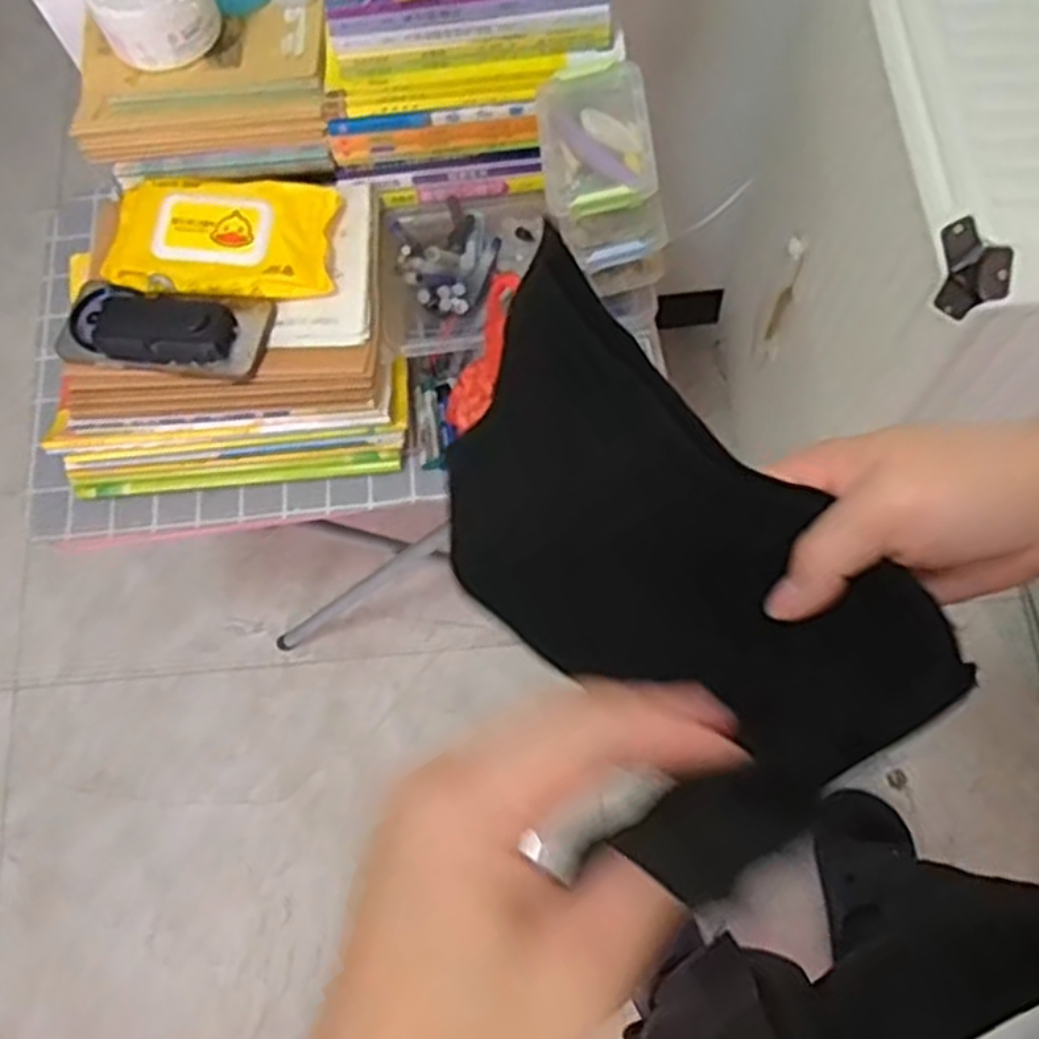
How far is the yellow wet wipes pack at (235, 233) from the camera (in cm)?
79.8
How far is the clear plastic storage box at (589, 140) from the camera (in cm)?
71.7
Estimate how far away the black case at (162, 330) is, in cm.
77.5
